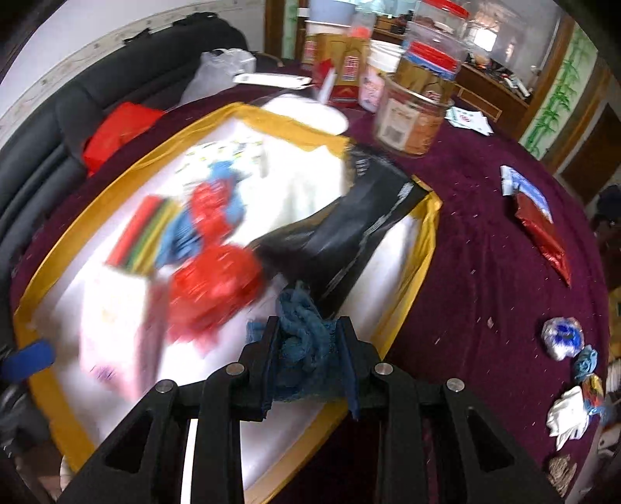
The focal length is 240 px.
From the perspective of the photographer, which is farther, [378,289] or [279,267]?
[378,289]

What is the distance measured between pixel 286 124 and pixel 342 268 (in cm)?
15.0

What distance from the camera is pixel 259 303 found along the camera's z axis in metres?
0.146

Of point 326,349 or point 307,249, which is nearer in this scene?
point 326,349

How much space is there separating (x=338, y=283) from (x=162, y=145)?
192 mm

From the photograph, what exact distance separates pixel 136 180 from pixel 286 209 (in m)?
0.143

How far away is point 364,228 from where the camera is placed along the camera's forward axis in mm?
144

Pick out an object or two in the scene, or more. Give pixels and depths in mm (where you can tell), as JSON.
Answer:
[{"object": "red packet", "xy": [543, 233]}, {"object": "blue cloth", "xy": [307, 333], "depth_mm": 108}, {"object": "black pouch", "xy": [349, 237], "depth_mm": 142}, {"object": "foil ball", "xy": [563, 337]}]

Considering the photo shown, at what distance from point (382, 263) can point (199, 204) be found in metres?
0.138

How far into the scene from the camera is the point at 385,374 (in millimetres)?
72

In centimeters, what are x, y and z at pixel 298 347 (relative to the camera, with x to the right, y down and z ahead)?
(-0.5, 4.1, 10.6)

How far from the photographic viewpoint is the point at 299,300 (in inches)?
4.78

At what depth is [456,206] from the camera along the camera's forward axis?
0.719 ft

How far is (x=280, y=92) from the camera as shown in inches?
11.35

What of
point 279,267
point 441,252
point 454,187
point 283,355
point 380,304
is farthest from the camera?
point 454,187

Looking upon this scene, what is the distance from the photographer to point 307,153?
19.2 centimetres

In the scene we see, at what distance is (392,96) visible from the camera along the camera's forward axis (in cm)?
19.9

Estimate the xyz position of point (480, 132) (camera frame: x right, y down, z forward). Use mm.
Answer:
(334, -251, 324)
